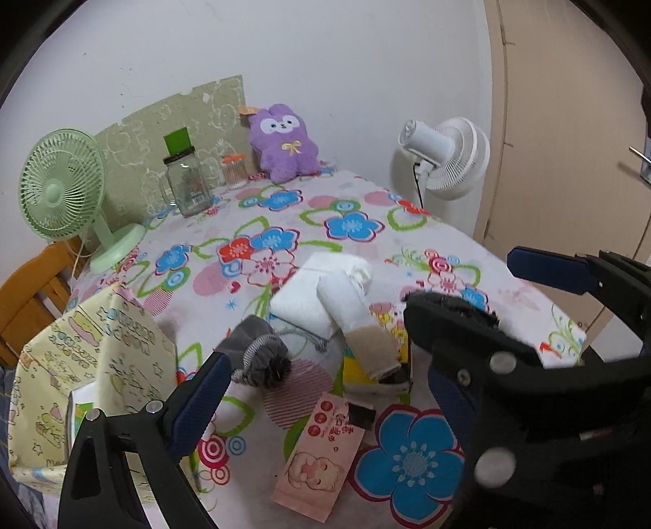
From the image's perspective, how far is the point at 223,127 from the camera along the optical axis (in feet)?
1.608

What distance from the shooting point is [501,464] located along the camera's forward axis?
27 millimetres

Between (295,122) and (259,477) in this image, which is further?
(295,122)

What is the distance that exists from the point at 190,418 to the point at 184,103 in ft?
2.120

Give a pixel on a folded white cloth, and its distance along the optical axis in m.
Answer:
(301, 301), 0.221 m

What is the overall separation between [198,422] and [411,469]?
0.137 metres

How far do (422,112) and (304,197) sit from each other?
0.643 metres

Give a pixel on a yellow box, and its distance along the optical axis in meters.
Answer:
(354, 366), 0.168 meters

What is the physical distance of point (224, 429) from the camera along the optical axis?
0.160 m

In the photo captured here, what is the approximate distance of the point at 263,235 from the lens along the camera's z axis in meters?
0.353

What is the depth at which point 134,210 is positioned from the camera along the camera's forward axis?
486 millimetres

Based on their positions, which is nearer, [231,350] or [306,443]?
[306,443]

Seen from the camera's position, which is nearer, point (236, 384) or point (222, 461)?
point (222, 461)

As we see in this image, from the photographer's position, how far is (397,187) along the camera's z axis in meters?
0.852

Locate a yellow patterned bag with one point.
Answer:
(102, 366)

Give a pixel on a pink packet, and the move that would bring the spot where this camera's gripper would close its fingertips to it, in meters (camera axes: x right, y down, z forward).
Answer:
(322, 444), offset (-0.004, 0.071, 0.011)

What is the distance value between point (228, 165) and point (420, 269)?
18.43 inches

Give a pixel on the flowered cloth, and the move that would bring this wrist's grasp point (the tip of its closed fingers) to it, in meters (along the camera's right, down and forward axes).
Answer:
(326, 228), offset (-0.002, -0.113, 0.215)

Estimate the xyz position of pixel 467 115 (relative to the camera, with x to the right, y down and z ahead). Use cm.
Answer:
(59.0, -71.5, 75.7)

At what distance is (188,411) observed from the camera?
7.0cm

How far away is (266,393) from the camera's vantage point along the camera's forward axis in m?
0.182

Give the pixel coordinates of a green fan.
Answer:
(61, 183)

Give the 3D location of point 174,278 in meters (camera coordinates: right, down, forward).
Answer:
(-0.217, -0.008, 0.308)
